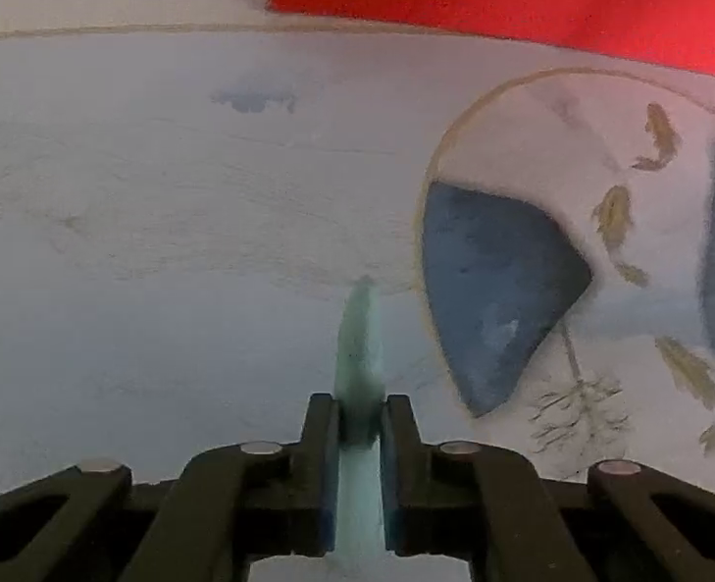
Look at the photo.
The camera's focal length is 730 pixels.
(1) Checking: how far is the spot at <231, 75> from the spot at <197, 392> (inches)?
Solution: 5 in.
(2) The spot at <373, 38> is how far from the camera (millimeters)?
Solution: 336 mm.
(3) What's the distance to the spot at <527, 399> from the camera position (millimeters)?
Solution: 264 mm.
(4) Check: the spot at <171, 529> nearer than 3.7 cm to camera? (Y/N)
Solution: N.
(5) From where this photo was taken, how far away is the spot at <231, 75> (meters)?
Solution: 0.30 m.
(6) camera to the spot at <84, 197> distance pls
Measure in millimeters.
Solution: 260 mm.
